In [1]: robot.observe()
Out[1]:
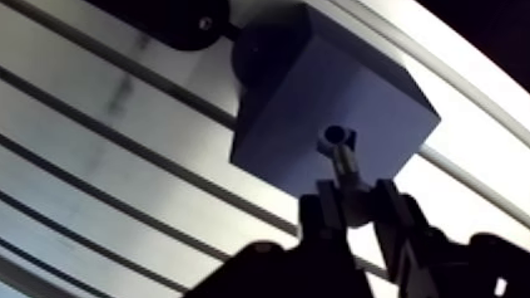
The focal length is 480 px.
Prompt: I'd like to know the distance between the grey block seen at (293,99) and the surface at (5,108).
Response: Looks like 21.0 cm.

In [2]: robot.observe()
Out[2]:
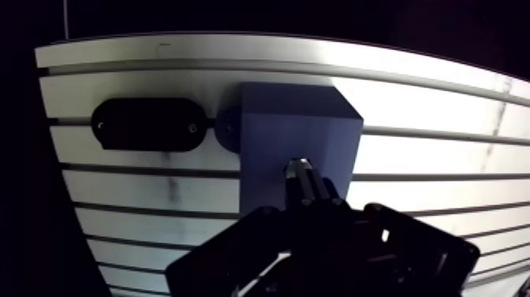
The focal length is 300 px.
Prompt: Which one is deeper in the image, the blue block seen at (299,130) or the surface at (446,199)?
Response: the surface at (446,199)

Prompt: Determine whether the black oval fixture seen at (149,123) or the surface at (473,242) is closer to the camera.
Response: The black oval fixture seen at (149,123).

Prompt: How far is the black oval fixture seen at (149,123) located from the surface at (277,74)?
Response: Estimated: 11.1 cm.

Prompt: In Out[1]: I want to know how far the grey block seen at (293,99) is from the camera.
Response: Depth: 21.5 cm.

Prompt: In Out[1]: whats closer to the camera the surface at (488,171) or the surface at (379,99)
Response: The surface at (379,99) is closer to the camera.

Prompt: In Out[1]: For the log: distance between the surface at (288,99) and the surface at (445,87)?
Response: Approximately 12.3 cm.

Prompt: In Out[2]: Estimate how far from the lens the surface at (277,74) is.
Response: I'd say 23.2 cm.

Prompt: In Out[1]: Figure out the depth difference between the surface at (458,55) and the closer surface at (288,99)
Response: The surface at (458,55) is 5.8 cm farther back.

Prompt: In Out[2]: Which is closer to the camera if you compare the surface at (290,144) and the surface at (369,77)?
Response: The surface at (290,144) is nearer.

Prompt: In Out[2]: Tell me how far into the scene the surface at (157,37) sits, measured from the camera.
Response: 21.5 cm or so.

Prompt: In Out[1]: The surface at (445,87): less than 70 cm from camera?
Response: Yes

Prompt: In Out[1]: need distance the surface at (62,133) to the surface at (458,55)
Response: 26.1 cm or so.

